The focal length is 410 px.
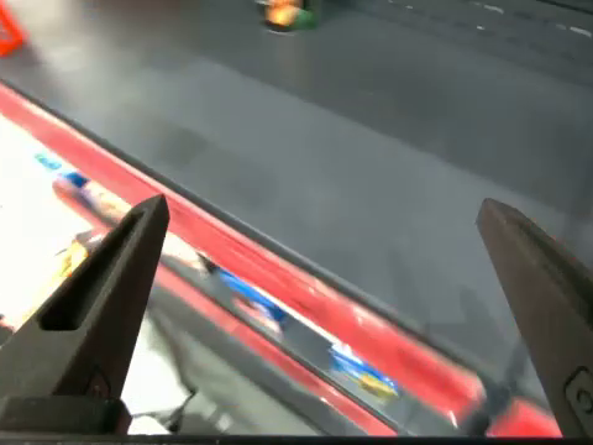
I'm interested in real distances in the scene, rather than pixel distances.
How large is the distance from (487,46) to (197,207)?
307 mm

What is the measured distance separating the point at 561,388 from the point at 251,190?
0.27 metres

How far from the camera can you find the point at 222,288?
696 mm

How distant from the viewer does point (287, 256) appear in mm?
296

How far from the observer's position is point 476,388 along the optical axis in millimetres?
256

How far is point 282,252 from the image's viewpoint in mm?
298

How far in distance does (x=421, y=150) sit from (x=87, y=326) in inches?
12.00

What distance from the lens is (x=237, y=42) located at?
0.41m

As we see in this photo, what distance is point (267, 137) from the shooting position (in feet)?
1.15

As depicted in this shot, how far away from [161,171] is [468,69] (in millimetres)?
290

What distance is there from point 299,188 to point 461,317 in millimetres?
151

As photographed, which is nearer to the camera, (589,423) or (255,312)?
(589,423)

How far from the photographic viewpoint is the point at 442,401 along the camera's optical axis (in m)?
0.28

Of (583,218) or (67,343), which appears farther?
(583,218)

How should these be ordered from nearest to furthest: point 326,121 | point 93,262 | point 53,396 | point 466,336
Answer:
point 53,396, point 93,262, point 466,336, point 326,121

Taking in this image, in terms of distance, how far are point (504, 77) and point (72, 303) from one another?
0.39 metres

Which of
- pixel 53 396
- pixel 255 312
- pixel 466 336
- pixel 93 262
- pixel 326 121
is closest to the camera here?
pixel 53 396

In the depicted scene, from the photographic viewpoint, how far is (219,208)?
1.044 ft

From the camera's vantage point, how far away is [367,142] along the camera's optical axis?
0.34m

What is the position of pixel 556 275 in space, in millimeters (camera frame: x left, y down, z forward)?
(-58, 12, 89)

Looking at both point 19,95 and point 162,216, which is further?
point 19,95

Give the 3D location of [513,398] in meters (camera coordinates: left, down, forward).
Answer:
(-0.135, 0.110, 0.249)

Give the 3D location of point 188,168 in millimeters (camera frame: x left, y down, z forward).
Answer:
(90, -45, 336)
